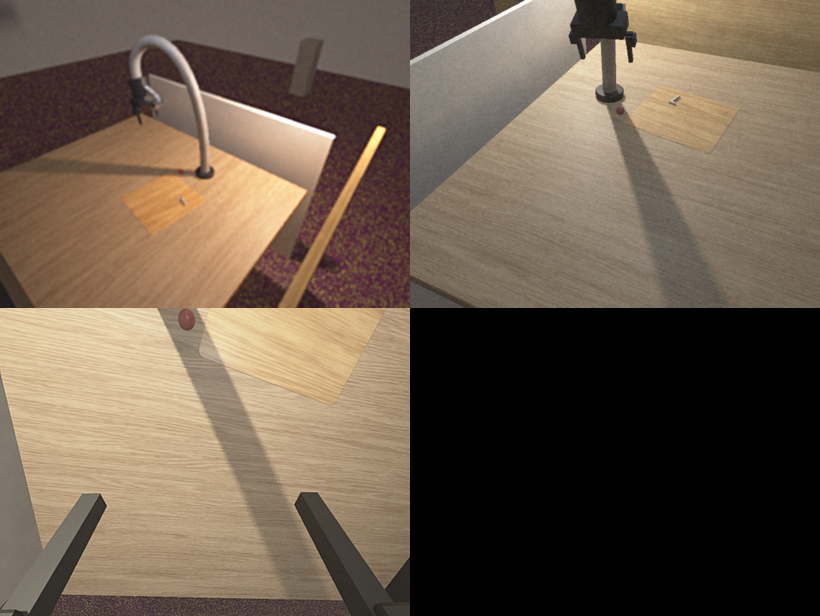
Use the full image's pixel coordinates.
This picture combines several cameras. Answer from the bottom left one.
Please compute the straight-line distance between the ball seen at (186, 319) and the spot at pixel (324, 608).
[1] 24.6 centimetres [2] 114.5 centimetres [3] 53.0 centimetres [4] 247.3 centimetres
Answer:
4
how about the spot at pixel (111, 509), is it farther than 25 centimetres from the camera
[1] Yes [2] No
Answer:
1
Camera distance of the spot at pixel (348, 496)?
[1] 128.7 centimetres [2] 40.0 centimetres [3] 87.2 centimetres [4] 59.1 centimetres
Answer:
2
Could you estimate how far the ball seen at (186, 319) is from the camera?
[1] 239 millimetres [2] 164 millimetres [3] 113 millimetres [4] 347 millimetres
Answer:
1
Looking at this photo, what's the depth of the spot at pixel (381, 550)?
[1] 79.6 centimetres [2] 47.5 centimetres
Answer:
2
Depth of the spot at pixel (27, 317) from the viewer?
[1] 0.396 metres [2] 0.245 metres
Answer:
2
